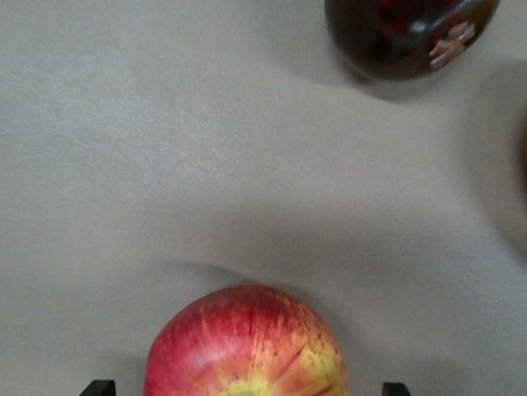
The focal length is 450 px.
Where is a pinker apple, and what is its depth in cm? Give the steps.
Position in the image: (246, 388)
Edges: (144, 393), (347, 393)
Apparent span = 347 - 144 = 203 px
Real span ≈ 6.6 cm
Depth = focal length * real span / apparent span = 450 * 6.6 / 203 = 14.6 cm
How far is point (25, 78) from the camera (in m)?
0.190
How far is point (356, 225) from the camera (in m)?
0.199
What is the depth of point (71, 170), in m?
0.194
